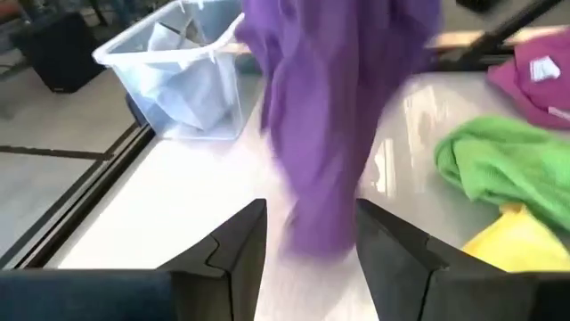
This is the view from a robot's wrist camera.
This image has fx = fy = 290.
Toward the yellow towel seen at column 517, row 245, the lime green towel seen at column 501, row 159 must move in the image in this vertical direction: down.
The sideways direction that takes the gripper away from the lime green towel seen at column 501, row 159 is left.
